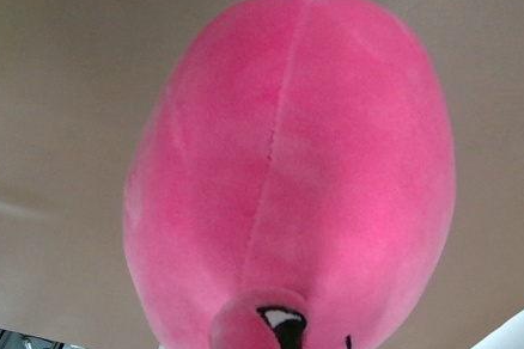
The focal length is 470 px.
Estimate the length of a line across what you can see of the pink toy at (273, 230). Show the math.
Real size ≈ 11.4 cm
Opposite edges: (134, 161), (415, 301)
Size in the image = sqrt((415 - 134)^2 + (301 - 161)^2) = 314 px
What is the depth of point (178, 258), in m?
0.144
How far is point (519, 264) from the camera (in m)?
0.709
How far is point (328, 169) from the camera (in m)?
0.145
